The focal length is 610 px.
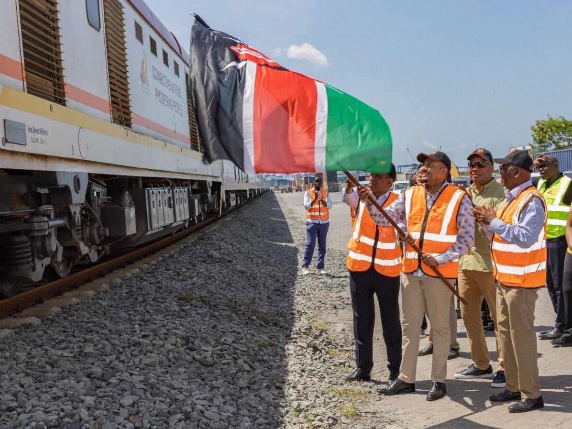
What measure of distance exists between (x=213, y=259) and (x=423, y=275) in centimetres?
647

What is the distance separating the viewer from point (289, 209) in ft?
125

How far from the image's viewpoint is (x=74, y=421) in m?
3.77

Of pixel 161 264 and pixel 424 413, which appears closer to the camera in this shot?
pixel 424 413

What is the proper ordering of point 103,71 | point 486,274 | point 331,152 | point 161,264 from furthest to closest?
point 161,264
point 103,71
point 486,274
point 331,152

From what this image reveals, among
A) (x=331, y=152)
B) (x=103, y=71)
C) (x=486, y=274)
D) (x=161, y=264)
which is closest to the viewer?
(x=331, y=152)

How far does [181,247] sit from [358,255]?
707 centimetres

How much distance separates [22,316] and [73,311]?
496 millimetres

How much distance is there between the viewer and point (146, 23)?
1018cm

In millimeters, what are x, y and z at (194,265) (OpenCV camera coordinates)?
(-1475, 822, 10054)

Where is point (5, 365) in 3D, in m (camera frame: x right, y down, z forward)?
(-2.05, 1.10, 4.59)

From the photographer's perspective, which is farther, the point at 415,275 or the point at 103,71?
the point at 103,71

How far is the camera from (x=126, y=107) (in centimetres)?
853

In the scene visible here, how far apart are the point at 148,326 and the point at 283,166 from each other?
255 cm

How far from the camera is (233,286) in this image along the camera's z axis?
29.0 feet

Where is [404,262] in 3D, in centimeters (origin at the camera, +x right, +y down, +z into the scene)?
(95, 38, 485)

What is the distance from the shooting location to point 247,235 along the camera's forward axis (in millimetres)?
16705

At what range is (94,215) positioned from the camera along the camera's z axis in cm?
790

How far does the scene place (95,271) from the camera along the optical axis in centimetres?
876

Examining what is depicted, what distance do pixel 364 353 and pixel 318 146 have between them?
2033 millimetres

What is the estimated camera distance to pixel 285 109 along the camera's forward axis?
423cm

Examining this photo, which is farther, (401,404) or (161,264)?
(161,264)

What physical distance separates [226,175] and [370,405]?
15530mm
